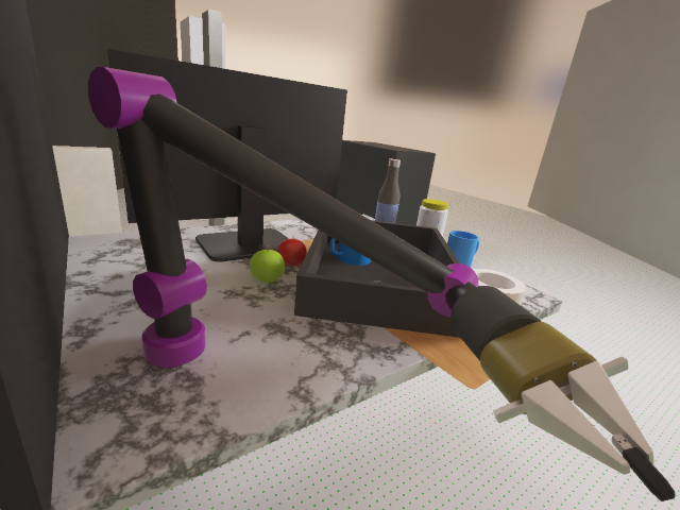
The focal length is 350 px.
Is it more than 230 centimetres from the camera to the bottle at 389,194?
no

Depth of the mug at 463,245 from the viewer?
83.6 centimetres

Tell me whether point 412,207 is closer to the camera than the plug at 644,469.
no

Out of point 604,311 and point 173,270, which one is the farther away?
point 604,311

